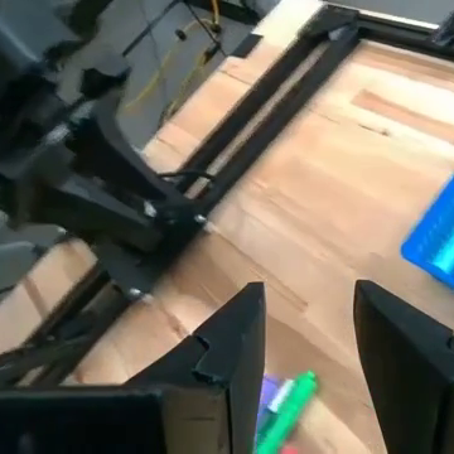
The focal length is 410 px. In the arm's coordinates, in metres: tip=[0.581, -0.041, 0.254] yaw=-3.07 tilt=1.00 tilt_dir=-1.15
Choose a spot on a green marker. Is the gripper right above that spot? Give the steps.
Green marker: pixel (293, 402)
Going straight down, the gripper lands at: (450, 414)
Error right in the image ≈ -0.118 m
Error up in the image ≈ 0.013 m
Image right, in the arm's axes = (cos(yaw), sin(yaw)) = (cos(-3.07), sin(-3.07)) = (-0.997, -0.072)
Image up, in the arm's axes = (-sin(yaw), cos(yaw)) = (0.072, -0.997)
Move = error right · image right + error up · image up = -0.118 · (-0.997, -0.072) + 0.013 · (0.072, -0.997) = (0.119, -0.004) m
Goal = tip + move = (0.581, -0.041) + (0.119, -0.004) = (0.700, -0.045) m
Length of the move = √(0.119² + (-0.004)²) = 0.119 m
Lined up (within 0.02 m)? 0.119 ≥ 0.02, so no
